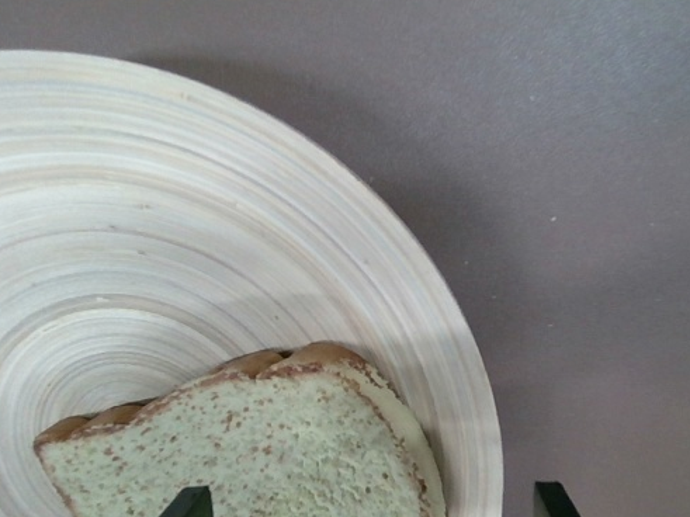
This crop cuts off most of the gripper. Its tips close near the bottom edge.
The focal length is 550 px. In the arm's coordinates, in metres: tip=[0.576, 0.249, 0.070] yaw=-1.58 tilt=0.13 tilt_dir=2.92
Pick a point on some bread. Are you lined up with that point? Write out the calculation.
Bread: at (314, 461)
Where the gripper would land: (378, 455)
Gap right in the picture ≈ -0.023 m
Gap up in the picture ≈ -0.004 m
Picture right, in the arm's axes = (cos(yaw), sin(yaw)) = (cos(-1.58), sin(-1.58)) = (-0.009, -1.000)
Picture up, in the arm's axes = (-sin(yaw), cos(yaw)) = (1.000, -0.009)
Move = gap right × picture right + gap up × picture up = -0.023 × (-0.009, -1.000) + (-0.004) × (1.000, -0.009) = (-0.004, 0.023) m
New position = tip + move = (0.576, 0.249) + (-0.004, 0.023) = (0.572, 0.272) m
Length of the move = √((-0.004)² + 0.023²) = 0.023 m
Lined up (within 0.02 m)? 0.023 ≥ 0.02, so no
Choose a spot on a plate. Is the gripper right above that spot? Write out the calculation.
Plate: at (155, 233)
Where the gripper would land: (378, 455)
Gap right in the picture ≈ -0.079 m
Gap up in the picture ≈ 0.073 m
Picture right, in the arm's axes = (cos(yaw), sin(yaw)) = (cos(-1.58), sin(-1.58)) = (-0.009, -1.000)
Picture up, in the arm's axes = (-sin(yaw), cos(yaw)) = (1.000, -0.009)
Move = gap right × picture right + gap up × picture up = -0.079 × (-0.009, -1.000) + 0.073 × (1.000, -0.009) = (0.074, 0.078) m
New position = tip + move = (0.576, 0.249) + (0.074, 0.078) = (0.650, 0.327) m
Length of the move = √(0.074² + 0.078²) = 0.108 m
Lined up (within 0.02 m)? 0.108 ≥ 0.02, so no
